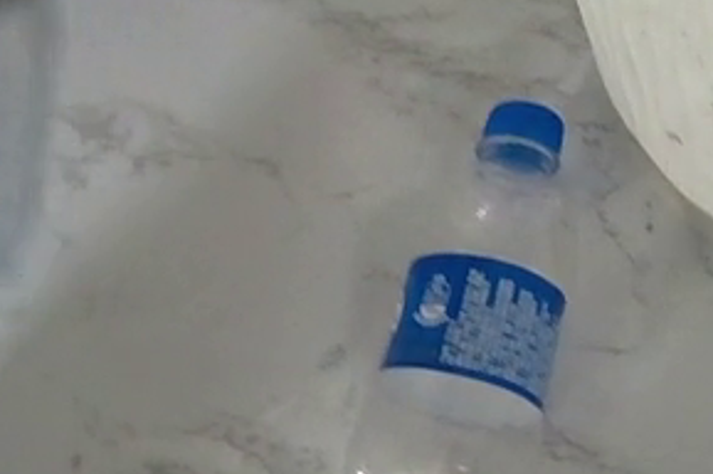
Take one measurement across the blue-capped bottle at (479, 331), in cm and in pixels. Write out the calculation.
Actual size ≈ 5.5 cm
Edge pixels: (400, 305), (556, 358)
Size in the image = √((556 - 400)² + (358 - 305)²) = 165 px
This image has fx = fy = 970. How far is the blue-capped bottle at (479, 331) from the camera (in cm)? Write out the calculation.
Distance = focal length × actual size / size in the image = 970 × 5.5 / 165 = 32.3 cm
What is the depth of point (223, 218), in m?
0.423
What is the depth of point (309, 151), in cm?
42.4
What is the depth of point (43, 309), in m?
0.433
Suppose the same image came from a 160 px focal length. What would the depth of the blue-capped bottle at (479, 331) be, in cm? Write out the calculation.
Distance = focal length × actual size / size in the image = 160 × 5.5 / 165 = 5.3 cm
